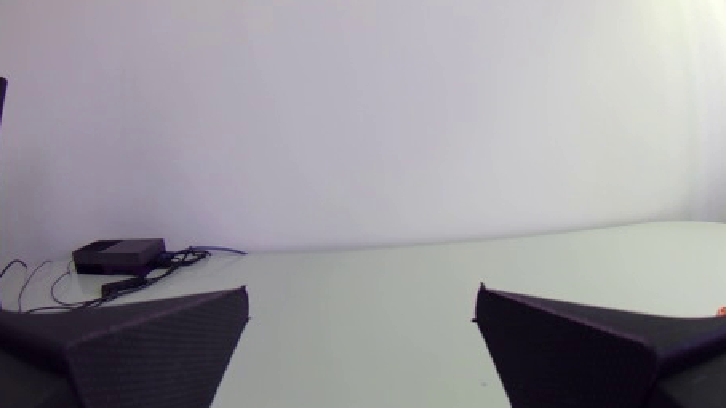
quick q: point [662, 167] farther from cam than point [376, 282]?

yep

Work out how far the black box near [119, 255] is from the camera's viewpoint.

67.6 centimeters

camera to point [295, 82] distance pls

74.1 centimeters

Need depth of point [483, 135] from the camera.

75.3 centimeters

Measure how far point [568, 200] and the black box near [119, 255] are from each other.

105.1 centimeters

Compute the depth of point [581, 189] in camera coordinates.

77.0 centimeters

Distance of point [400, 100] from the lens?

74.3 centimeters

